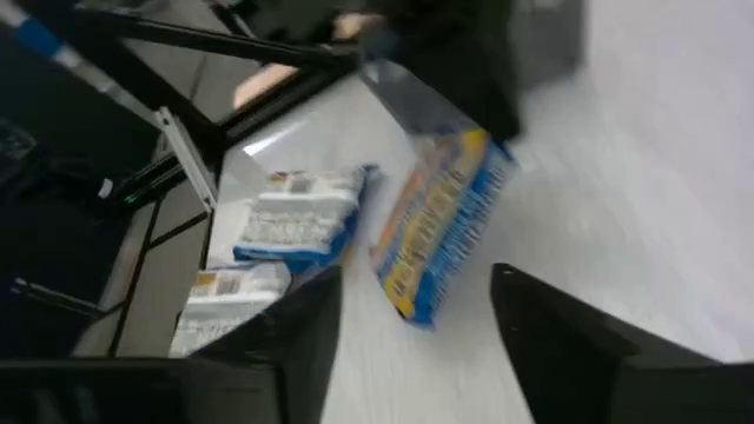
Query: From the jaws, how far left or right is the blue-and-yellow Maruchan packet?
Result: right 0.028 m
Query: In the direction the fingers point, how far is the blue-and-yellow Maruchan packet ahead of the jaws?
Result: 0.112 m
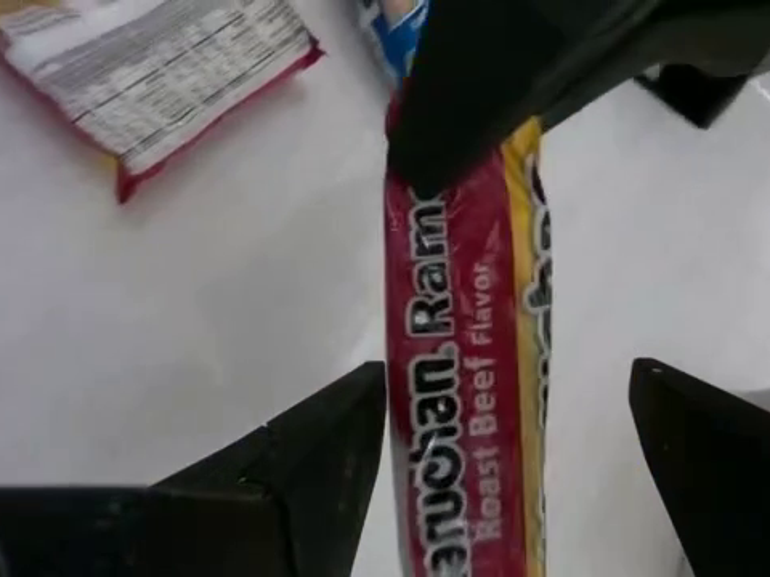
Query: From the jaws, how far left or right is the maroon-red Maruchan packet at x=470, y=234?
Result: left 0.008 m
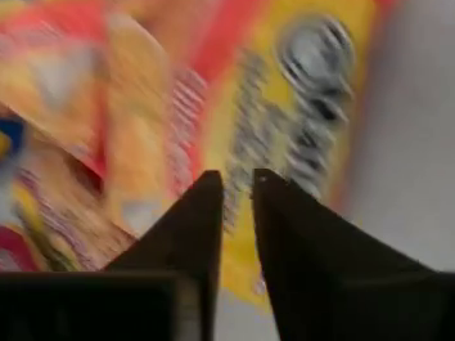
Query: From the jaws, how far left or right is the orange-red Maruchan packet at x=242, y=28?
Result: right 0.005 m
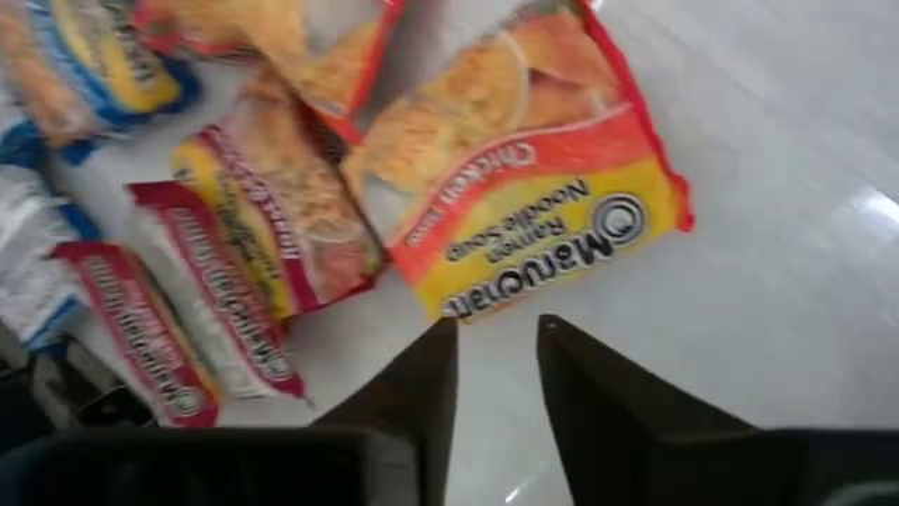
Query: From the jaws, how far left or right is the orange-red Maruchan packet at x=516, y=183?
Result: right 0.017 m
